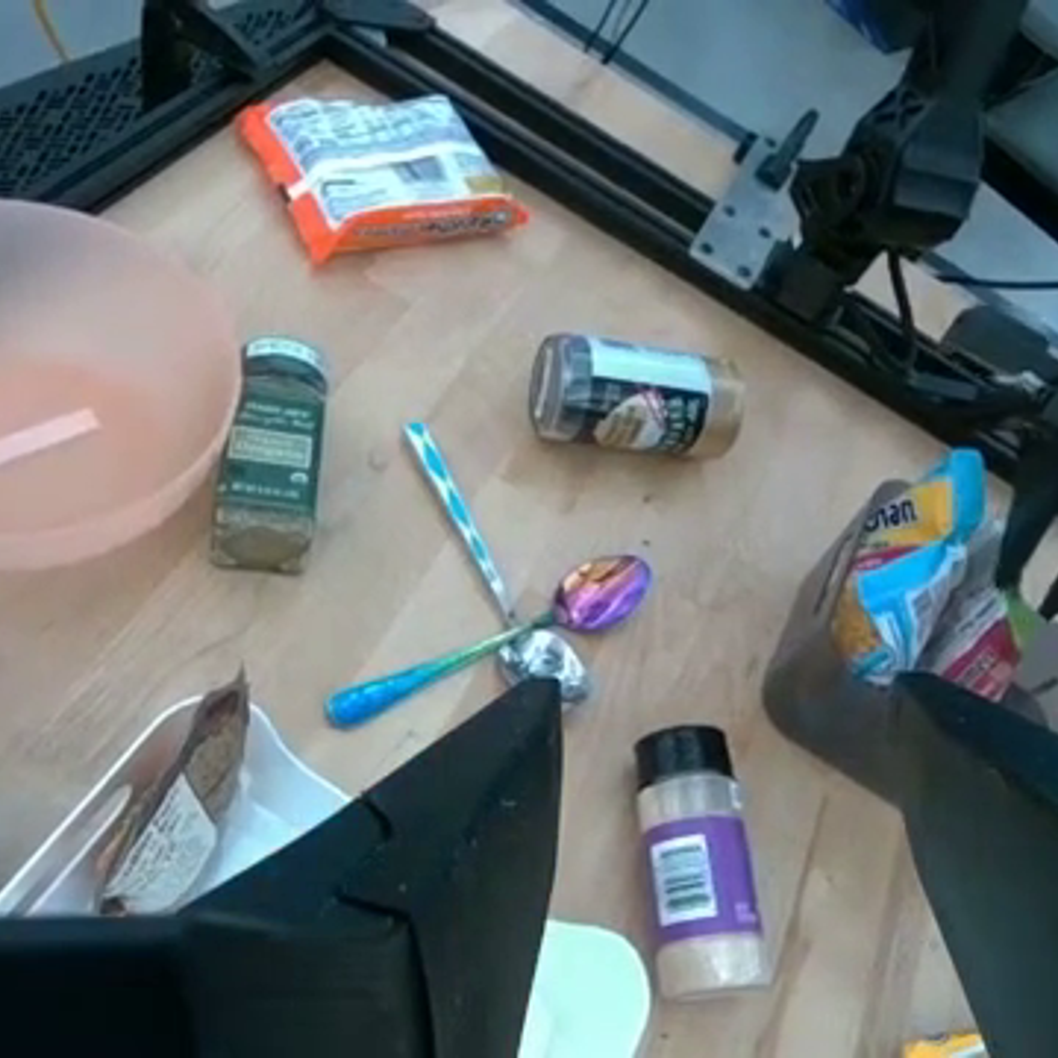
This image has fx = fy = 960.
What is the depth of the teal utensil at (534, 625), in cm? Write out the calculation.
Real size ≈ 16.9 cm
Edges: (338, 724), (648, 569)
Size in pixels = √((648 - 338)² + (724 - 569)²) = 347 px
Depth = focal length · real size / size in pixels = 960 · 16.9 / 347 = 46.8 cm
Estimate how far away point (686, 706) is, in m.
0.490
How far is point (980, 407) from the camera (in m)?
0.657
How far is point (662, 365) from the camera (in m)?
0.529
